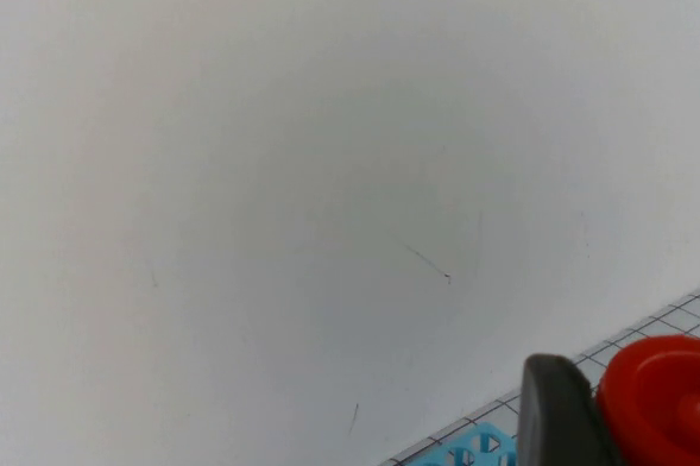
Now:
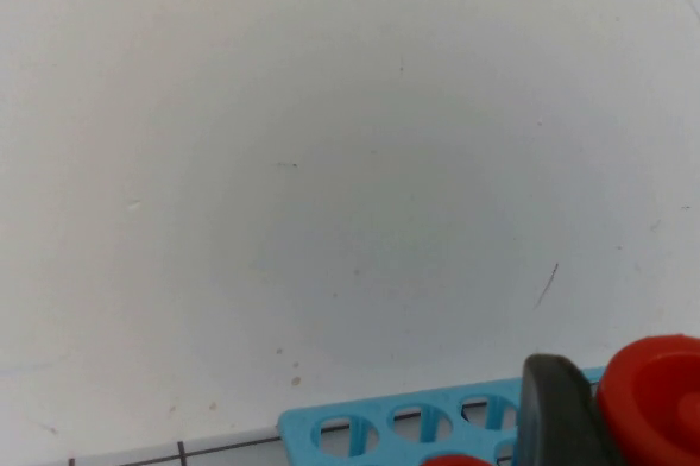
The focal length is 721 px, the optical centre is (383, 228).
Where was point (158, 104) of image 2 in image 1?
[86, 450]
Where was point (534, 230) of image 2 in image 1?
[331, 415]
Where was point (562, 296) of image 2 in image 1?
[357, 443]
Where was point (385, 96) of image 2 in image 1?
[223, 386]
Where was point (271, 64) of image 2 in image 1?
[151, 400]
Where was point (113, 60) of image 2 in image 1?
[56, 439]
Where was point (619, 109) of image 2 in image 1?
[365, 332]
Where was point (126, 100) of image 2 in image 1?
[67, 456]
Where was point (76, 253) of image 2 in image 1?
out of view
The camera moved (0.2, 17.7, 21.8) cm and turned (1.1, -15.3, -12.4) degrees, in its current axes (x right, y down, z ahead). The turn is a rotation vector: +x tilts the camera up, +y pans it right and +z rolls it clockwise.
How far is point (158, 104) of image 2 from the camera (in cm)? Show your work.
In image 1: (86, 450)
Lens distortion: small
With the camera's turn undone = (86, 450) rotated by (-1.1, 15.3, 12.4) degrees = (253, 403)
Shift in y = 403 − 104 = 299 px
Pixels from centre = 403 − 228 = 175 px
Depth = (focal length × move down − pixels from centre × move ahead) ÷ shift = (721 × 17.7 − 175 × 21.8) ÷ 299 = (12761.7 − 3815) ÷ 299 = 8946.7 ÷ 299 = 29.9 cm
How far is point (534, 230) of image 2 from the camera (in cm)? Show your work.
In image 1: (331, 415)
Lens distortion: small
With the camera's turn undone = (331, 415) rotated by (-1.1, 15.3, 12.4) degrees = (483, 437)
Shift in y = 437 − 230 = 207 px
Pixels from centre = 437 − 228 = 209 px
Depth = (focal length × move down − pixels from centre × move ahead) ÷ shift = (721 × 17.7 − 209 × 21.8) ÷ 207 = (12761.7 − 4556.2) ÷ 207 = 8205.5 ÷ 207 = 39.6 cm
